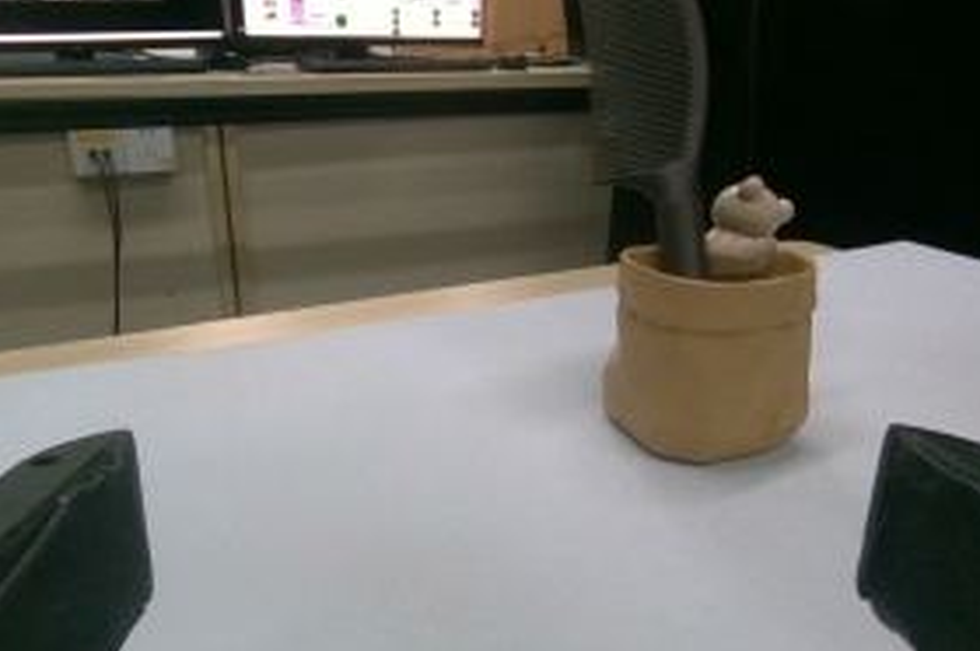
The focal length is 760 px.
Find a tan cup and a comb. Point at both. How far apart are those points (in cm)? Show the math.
Tan cup: pixel (708, 365), depth ≈ 29.1 cm
Comb: pixel (645, 33), depth ≈ 32.2 cm
Difference across the image ≈ 14.4 cm
Depth difference = 32.2 − 29.1 = 3.1 cm
Distance = √(difference across the image² + depth difference²) = √(14.4² + 3.1²) = 14.7 cm
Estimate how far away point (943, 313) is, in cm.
48.0
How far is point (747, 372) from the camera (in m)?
0.293
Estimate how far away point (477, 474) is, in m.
0.306
